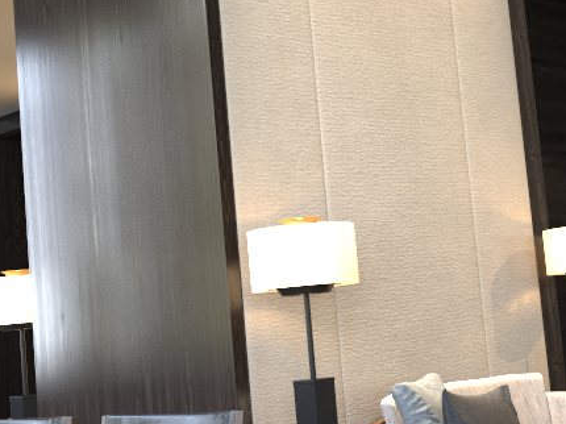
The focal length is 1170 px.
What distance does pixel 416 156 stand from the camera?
507 centimetres

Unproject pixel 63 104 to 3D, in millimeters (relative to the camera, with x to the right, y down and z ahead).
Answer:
(-903, -447, 4937)

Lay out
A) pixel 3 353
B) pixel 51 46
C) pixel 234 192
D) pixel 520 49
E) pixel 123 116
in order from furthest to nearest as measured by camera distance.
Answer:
pixel 3 353 > pixel 520 49 > pixel 51 46 > pixel 123 116 > pixel 234 192

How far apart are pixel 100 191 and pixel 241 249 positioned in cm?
76

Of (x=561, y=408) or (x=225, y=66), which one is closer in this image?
(x=225, y=66)

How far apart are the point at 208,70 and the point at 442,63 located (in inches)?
56.4

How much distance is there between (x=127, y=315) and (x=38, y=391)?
70 cm

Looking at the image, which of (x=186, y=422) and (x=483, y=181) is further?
(x=483, y=181)

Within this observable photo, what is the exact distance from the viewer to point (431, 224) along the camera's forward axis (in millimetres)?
5071

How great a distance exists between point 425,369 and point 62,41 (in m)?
2.05

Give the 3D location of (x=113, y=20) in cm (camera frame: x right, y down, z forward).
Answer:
(-67, -76, 470)

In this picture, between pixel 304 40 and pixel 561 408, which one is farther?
pixel 561 408

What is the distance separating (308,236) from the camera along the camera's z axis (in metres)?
3.91

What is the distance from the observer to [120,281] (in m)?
4.64

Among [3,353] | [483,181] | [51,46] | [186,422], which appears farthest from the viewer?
[3,353]

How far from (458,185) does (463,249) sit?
295 millimetres

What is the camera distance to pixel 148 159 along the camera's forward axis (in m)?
4.53

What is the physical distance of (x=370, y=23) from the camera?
4.97 m

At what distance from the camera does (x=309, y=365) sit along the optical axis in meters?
4.04

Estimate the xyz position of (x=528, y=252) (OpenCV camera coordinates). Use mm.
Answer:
(1188, 195, 5566)

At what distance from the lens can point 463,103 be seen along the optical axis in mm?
5364

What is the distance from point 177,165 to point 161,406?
2.97 ft

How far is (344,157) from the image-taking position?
4.74 metres
